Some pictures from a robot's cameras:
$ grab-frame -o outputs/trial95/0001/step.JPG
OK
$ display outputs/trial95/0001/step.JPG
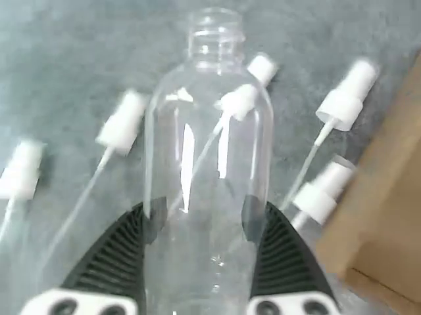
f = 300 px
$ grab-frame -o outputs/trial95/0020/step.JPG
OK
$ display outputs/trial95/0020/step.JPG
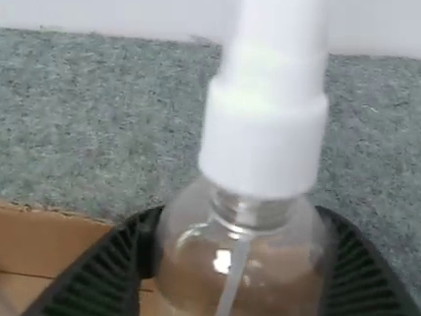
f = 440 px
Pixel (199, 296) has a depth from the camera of 4.3 inches.
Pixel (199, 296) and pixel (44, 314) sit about 1.4 inches from each other.
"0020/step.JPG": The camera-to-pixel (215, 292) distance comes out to 4.2 inches.
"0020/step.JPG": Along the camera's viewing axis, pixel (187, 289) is 4.3 inches out.
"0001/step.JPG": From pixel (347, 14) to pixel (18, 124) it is 10.0 inches.
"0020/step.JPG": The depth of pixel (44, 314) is 3.5 inches.
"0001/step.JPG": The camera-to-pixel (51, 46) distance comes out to 8.9 inches.
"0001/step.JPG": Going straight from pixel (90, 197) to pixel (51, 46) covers 4.7 inches.
